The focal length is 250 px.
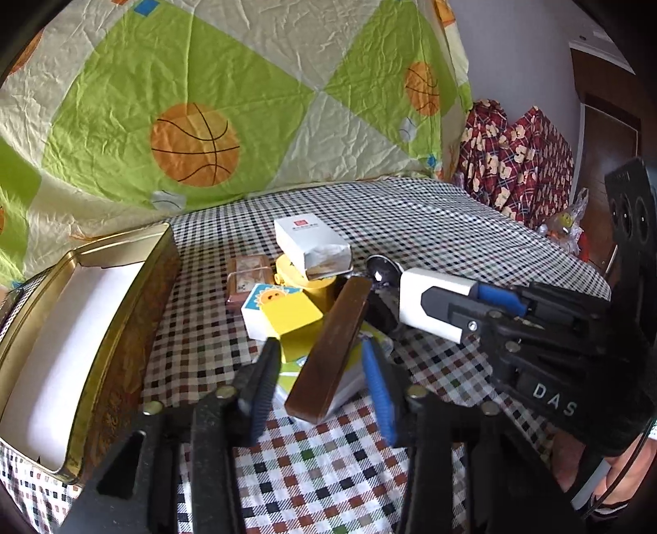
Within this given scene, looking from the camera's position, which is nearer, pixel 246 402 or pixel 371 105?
pixel 246 402

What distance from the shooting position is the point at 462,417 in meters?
0.06

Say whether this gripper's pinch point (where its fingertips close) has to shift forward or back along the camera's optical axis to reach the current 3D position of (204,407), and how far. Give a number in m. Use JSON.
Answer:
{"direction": "back", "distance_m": 0.065}

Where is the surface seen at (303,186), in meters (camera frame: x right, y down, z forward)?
(-0.037, -0.194, 0.493)

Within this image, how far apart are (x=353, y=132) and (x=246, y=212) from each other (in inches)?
11.18

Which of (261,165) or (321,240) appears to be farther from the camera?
(261,165)

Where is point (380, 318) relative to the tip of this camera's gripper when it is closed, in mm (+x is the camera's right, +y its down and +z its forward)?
(42, -8, 43)

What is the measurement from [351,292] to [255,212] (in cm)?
30.9

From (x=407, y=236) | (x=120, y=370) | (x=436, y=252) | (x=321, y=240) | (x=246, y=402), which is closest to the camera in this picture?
(x=246, y=402)

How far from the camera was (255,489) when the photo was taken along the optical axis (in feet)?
0.31

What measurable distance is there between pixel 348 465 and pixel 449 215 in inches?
16.85

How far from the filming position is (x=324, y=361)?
4.33 inches

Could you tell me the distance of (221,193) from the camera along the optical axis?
16.47 inches

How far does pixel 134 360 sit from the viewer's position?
0.454ft

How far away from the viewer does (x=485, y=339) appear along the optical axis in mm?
96

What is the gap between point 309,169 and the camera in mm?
473

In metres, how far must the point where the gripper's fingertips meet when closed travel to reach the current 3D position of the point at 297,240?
0.09

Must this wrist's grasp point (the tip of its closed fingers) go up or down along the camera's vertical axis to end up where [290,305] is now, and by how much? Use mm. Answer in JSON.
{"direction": "up", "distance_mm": 21}

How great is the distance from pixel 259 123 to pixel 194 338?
0.37 m

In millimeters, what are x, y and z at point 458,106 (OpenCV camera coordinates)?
(439, -558, 571)

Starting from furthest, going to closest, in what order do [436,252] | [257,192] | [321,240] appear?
[257,192], [436,252], [321,240]

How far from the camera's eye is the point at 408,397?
0.07 m

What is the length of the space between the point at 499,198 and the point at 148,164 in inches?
38.04

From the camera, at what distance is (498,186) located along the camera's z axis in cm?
64.9

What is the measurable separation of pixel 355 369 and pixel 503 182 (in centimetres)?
87.1

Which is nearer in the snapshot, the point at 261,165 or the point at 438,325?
the point at 438,325

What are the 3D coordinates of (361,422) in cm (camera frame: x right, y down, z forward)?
(2.4, 8.4, 13.1)
